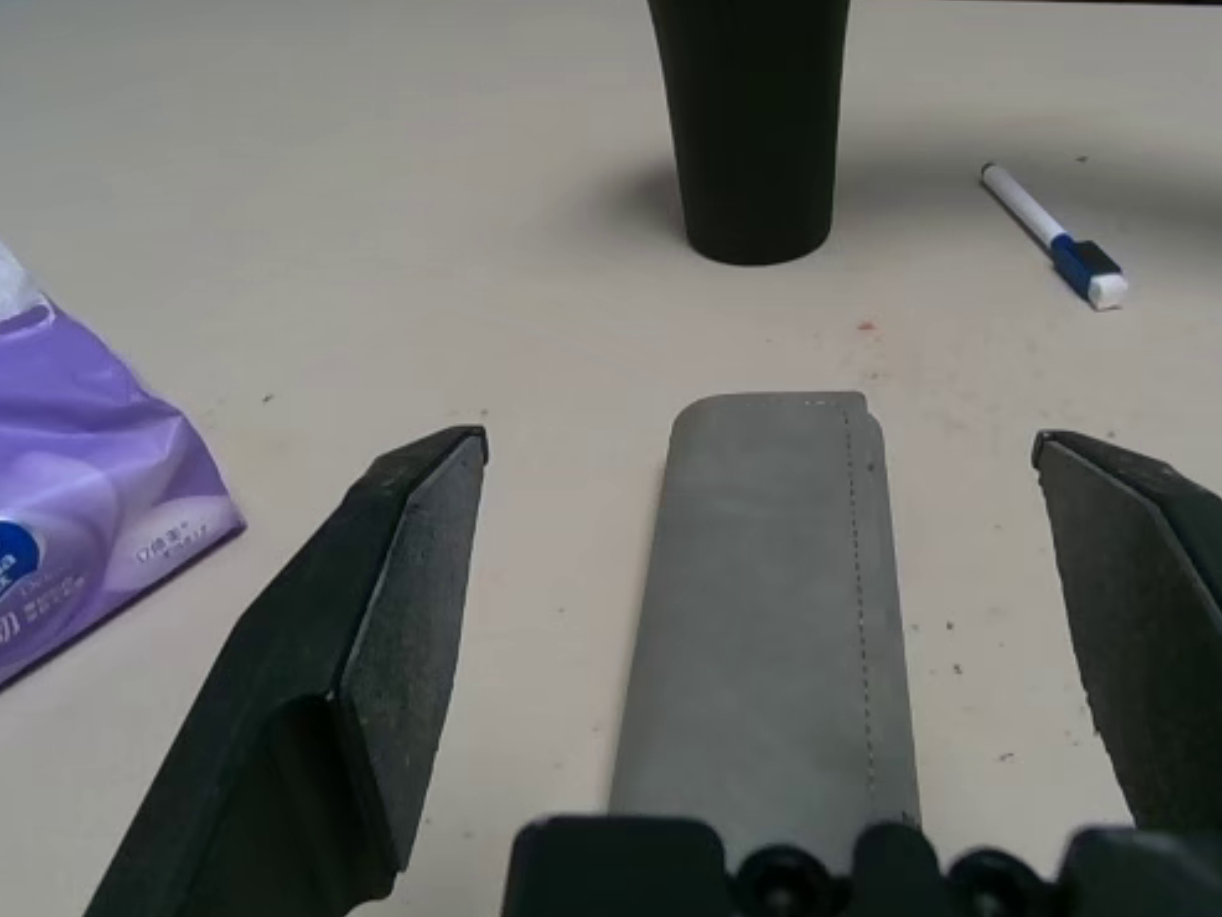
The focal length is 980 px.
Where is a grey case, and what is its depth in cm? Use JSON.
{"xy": [769, 732], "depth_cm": 18.4}
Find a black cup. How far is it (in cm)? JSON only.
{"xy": [752, 28], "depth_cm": 32.0}
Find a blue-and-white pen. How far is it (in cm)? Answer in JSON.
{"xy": [1081, 263], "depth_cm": 34.2}
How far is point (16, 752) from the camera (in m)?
0.227
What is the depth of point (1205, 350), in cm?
31.1
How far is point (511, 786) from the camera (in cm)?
20.9
